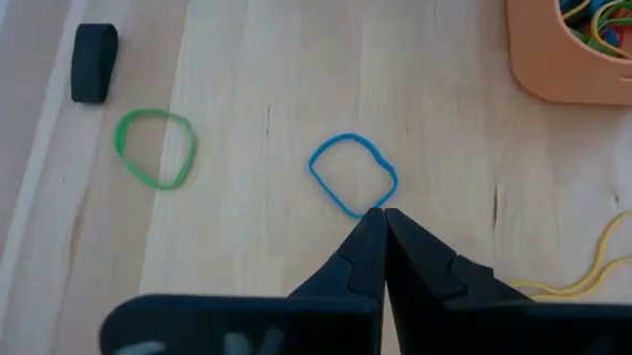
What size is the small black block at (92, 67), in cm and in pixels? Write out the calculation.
Actual size ≈ 5.8 cm
Endpoints: (87, 102), (99, 24)
Size in the image = √((99 − 87)² + (102 − 24)²) = 79 px
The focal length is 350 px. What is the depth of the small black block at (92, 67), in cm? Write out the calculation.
Distance = focal length × actual size ÷ size in the image = 350 × 5.8 ÷ 79 = 25.7 cm
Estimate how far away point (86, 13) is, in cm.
27.3
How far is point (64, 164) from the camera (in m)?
0.244
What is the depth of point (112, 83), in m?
0.260
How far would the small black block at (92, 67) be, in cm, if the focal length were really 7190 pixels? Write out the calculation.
Distance = focal length × actual size ÷ size in the image = 7190 × 5.8 ÷ 79 = 527.9 cm
